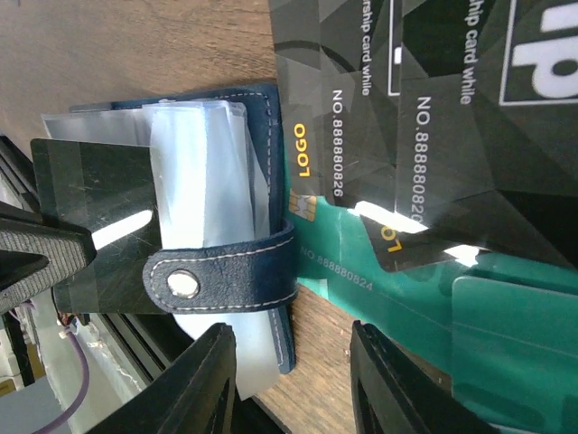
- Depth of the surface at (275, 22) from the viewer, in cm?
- 10cm
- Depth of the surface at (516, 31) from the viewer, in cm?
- 6cm
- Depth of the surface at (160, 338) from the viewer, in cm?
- 23cm
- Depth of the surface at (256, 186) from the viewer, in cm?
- 11cm
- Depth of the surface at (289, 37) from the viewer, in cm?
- 10cm
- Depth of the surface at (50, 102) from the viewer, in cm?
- 28cm
